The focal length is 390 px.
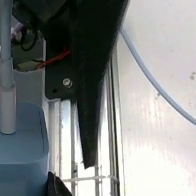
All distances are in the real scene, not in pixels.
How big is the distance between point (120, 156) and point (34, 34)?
219 mm

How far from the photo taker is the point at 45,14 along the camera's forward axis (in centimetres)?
43.4

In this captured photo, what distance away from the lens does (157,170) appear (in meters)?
0.432

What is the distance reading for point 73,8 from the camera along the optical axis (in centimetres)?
10.6

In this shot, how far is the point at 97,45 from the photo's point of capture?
11.0cm

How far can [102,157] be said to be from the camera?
1.509ft

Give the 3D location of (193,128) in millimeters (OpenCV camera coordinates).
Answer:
(98, 33, 438)

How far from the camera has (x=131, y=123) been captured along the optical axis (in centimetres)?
46.6

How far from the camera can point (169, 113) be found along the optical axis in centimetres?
45.5

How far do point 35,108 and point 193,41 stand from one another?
36.6 cm

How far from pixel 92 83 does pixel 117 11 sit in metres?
0.023

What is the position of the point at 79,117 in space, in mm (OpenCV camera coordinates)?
(-6, 6, 128)

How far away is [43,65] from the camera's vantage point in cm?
53.7

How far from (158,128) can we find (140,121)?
0.022 m
